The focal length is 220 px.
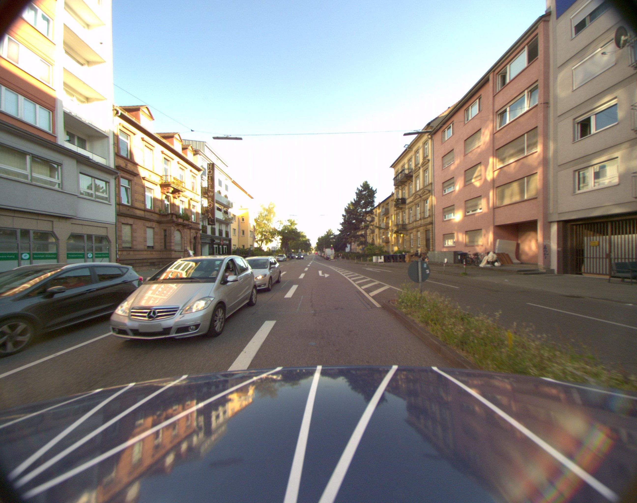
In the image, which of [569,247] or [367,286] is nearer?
[367,286]

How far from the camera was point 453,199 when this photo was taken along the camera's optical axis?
23.0m

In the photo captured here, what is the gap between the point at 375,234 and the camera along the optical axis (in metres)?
53.3

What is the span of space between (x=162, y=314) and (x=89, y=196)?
19089 mm

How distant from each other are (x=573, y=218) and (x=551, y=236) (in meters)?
1.59

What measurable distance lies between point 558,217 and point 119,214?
30.0 meters

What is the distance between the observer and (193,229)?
2849 cm

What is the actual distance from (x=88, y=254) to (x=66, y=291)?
14711mm

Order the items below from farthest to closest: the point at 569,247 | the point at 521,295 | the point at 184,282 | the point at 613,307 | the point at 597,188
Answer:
1. the point at 569,247
2. the point at 597,188
3. the point at 521,295
4. the point at 613,307
5. the point at 184,282

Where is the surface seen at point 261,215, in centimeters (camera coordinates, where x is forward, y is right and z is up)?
(5088, -1334, 868)

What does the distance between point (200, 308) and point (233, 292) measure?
1234 millimetres

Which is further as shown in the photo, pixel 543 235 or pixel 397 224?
pixel 397 224

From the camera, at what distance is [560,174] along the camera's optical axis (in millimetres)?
12765

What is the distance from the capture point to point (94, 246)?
15.8 m

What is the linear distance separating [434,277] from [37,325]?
16.6m

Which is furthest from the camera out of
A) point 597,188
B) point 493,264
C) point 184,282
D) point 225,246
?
point 225,246

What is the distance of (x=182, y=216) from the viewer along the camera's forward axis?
23594 mm

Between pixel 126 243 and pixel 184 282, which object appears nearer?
pixel 184 282

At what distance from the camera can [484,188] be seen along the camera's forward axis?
61.5 ft

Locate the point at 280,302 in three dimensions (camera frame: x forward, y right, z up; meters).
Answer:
(7.88, -1.38, -1.69)

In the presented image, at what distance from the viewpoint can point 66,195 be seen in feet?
44.9

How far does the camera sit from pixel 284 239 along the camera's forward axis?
50.9m

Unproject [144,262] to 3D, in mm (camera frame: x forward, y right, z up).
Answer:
(20259, -15908, -753)
